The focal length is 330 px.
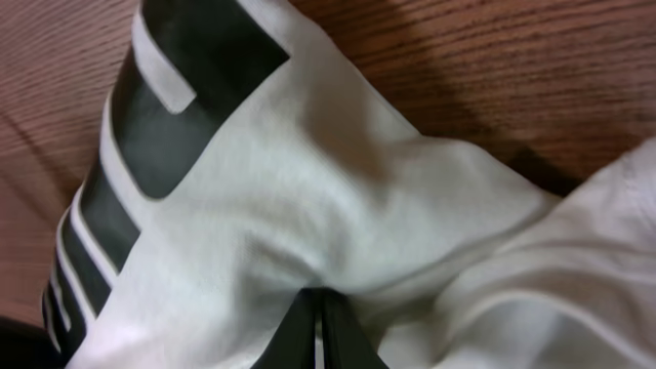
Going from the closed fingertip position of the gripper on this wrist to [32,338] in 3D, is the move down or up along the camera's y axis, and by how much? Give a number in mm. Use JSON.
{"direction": "down", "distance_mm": 45}

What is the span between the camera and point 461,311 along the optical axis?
9.1cm

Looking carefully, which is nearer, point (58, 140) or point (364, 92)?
point (364, 92)

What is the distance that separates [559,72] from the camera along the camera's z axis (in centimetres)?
8.2

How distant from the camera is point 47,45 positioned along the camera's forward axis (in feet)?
0.529

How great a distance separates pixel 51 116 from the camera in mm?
177

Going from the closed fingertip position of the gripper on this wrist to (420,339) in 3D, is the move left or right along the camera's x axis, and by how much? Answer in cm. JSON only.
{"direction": "right", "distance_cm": 2.8}

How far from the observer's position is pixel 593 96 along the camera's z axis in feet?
0.264

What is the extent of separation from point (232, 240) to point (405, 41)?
0.078 meters

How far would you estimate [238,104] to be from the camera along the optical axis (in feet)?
0.342

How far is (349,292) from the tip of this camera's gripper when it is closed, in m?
0.008

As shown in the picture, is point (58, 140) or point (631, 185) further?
point (58, 140)

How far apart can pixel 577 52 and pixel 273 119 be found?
79mm

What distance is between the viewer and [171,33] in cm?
11.1

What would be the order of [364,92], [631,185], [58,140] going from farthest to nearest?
[58,140]
[364,92]
[631,185]

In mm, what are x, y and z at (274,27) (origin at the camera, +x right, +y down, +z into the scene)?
(-15, -47, 101)

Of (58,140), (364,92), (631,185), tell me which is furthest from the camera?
(58,140)

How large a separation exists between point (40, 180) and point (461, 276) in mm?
240

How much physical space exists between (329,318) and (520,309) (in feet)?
0.163

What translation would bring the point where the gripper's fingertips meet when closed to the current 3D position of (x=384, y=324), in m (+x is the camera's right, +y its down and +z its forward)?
(0.018, 0.008, 0.005)

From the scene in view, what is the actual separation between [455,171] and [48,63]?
19.8cm

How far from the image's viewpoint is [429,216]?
9.0cm

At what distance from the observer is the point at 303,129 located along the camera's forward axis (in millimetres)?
95

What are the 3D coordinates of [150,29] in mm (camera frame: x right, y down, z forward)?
(-61, -54, 115)

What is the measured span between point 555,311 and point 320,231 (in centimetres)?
6.2

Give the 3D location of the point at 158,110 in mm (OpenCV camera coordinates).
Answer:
(-58, -26, 116)
